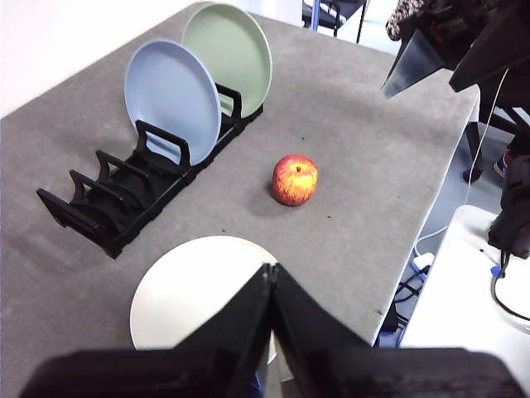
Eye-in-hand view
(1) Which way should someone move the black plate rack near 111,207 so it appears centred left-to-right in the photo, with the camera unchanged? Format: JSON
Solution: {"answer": "right"}
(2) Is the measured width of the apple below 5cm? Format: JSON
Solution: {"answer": false}
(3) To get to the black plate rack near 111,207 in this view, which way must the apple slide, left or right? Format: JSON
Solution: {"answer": "left"}
